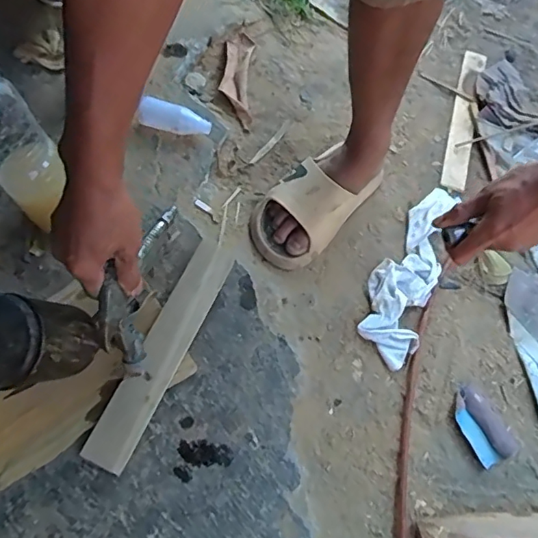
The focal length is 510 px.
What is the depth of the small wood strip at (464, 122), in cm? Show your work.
Edge pixels: (475, 52), (451, 191)
True size ≈ 25.2 cm
Size in the image = sqrt((475 - 451)^2 + (191 - 52)^2) = 141 px
Depth = focal length * true size / size in the image = 510 * 25.2 / 141 = 91.1 cm
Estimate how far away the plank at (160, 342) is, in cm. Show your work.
Edge pixels: (220, 246), (98, 466)
True size ≈ 30.0 cm
Size in the image = sqrt((220 - 98)^2 + (466 - 246)^2) = 252 px
Depth = focal length * true size / size in the image = 510 * 30.0 / 252 = 60.7 cm
